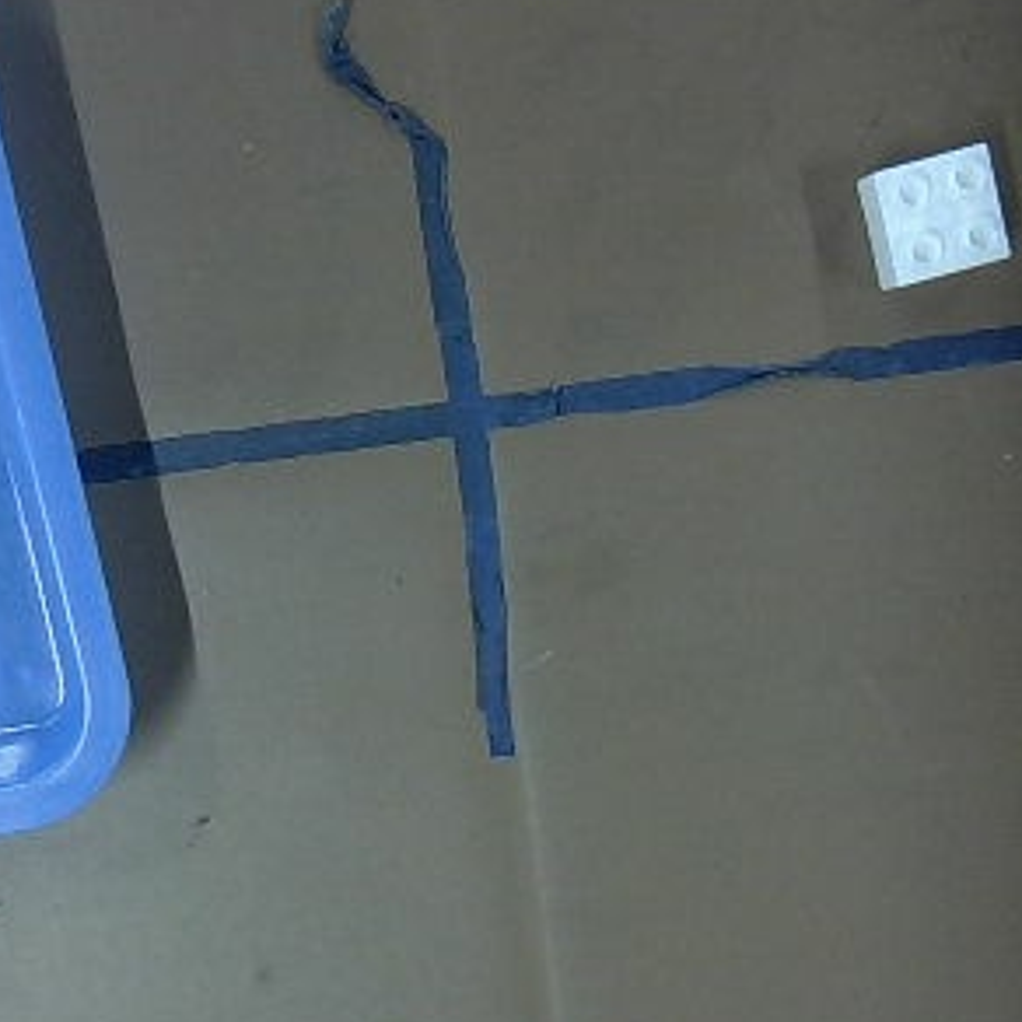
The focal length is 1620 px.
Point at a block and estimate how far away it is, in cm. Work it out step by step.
Location: (932, 211)
Edges: (869, 232), (998, 200)
Size in pixels = √((998 − 869)² + (232 − 200)²) = 133 px
Physical size ≈ 3.5 cm
Distance = focal length × physical size ÷ size in pixels = 1620 × 3.5 ÷ 133 = 42.6 cm
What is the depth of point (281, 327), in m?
0.46
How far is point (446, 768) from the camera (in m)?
0.48
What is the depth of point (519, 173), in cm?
45.3
